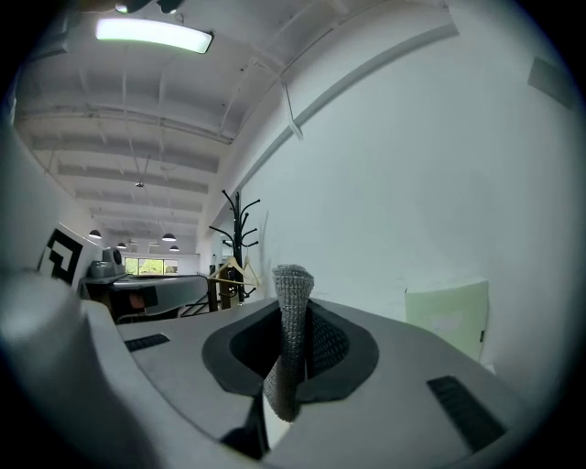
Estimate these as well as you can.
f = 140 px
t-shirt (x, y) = Not found
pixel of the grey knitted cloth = (289, 347)
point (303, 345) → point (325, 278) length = 23.4 inches
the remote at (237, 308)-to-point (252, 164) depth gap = Can't see any remote
